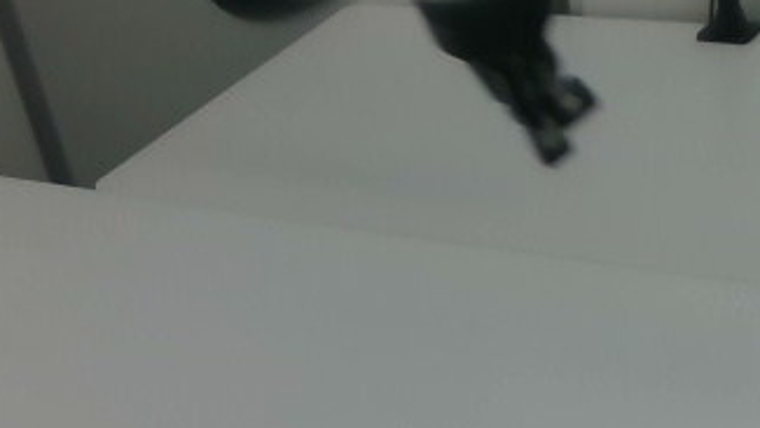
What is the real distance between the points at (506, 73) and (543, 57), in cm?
2.6
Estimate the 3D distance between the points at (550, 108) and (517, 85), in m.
0.026
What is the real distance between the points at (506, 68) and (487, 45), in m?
0.039
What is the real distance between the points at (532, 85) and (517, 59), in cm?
1.8
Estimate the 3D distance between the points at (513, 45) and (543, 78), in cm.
3.1
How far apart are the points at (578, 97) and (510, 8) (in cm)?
7.0
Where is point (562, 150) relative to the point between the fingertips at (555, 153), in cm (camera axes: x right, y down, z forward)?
0.4, 0.0, -1.5
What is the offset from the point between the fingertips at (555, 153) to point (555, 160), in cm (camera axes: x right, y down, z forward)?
0.0, 0.6, -1.7
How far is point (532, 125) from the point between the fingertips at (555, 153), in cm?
5.4
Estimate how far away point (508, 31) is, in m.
0.749
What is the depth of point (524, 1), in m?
0.742
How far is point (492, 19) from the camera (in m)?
0.739
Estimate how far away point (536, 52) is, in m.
0.769
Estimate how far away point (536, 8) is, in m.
0.751
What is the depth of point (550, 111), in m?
0.792
